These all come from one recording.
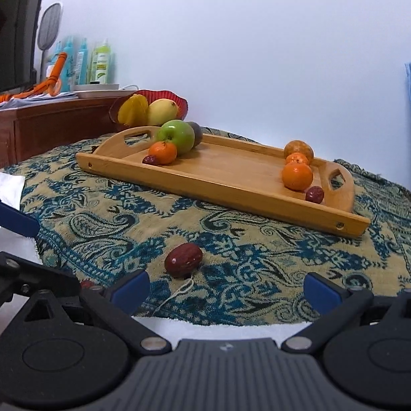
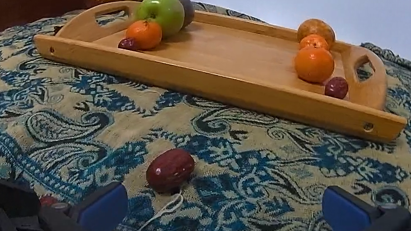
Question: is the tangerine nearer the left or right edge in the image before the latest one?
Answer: Right.

